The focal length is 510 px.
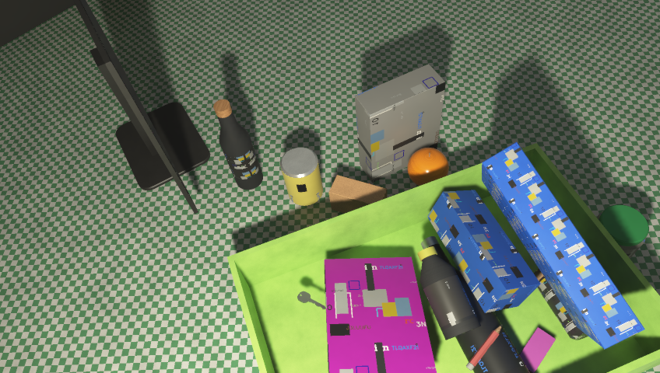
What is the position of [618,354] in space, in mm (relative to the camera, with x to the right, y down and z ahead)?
(473, 277, 840)

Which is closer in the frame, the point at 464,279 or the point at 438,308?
the point at 438,308

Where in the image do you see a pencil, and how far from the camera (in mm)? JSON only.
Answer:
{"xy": [483, 348], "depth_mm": 790}

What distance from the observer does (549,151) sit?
3.555 ft

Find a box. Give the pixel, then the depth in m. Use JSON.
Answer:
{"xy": [398, 120], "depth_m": 0.955}

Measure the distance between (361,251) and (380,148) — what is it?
0.666 feet

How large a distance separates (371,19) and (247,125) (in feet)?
1.527

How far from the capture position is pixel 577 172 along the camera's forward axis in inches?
41.21

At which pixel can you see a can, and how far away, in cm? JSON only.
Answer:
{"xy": [302, 176], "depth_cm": 97.2}

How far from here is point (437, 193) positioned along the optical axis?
94.3 centimetres

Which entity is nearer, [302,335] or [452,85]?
[302,335]

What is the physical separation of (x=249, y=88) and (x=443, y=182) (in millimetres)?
585

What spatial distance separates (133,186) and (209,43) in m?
0.471

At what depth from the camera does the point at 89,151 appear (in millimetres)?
1200

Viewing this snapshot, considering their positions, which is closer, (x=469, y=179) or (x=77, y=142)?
(x=469, y=179)

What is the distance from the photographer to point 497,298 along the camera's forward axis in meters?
0.793

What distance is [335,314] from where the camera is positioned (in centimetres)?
81.4

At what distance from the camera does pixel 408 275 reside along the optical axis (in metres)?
0.877

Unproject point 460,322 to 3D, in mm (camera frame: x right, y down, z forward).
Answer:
(196, 205, 769)

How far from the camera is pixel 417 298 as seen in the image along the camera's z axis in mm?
840
